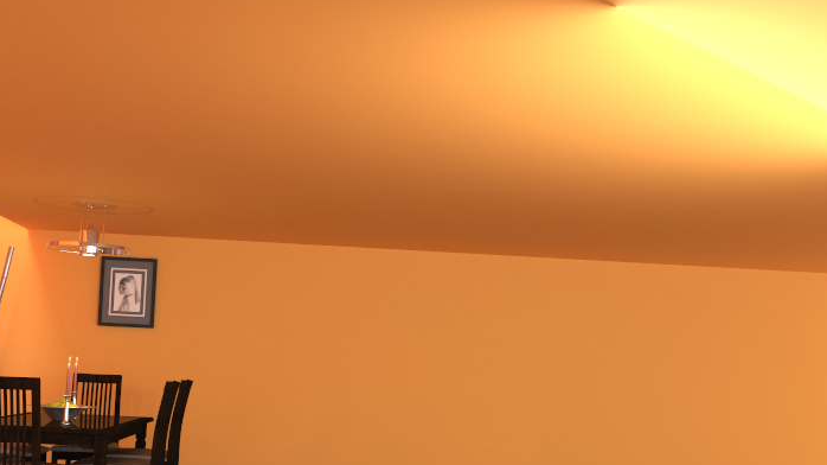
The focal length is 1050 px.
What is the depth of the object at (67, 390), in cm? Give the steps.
Opposite edges: (68, 355), (65, 425)
Physical size ≈ 32.9 cm
Size in pixels = sqrt((68 - 65)^2 + (425 - 355)^2) = 70 px
Distance = focal length * physical size / size in pixels = 1050 * 32.9 / 70 = 493.5 cm
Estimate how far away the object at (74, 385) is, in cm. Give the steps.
Opposite edges: (78, 356), (72, 408)
Physical size ≈ 27.2 cm
Size in pixels = sqrt((78 - 72)^2 + (408 - 356)^2) = 52 px
Distance = focal length * physical size / size in pixels = 1050 * 27.2 / 52 = 549.2 cm
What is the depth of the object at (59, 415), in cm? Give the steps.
Opposite edges: (40, 408), (92, 412)
Physical size ≈ 26.0 cm
Size in pixels = sqrt((92 - 40)^2 + (412 - 408)^2) = 52 px
Distance = focal length * physical size / size in pixels = 1050 * 26.0 / 52 = 525.0 cm
